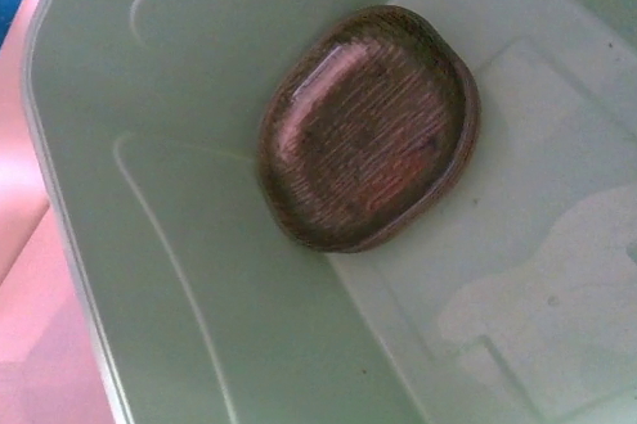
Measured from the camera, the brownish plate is 33.2 cm away.
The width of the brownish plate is 14.7 cm.
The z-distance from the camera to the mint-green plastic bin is 22.3 cm.
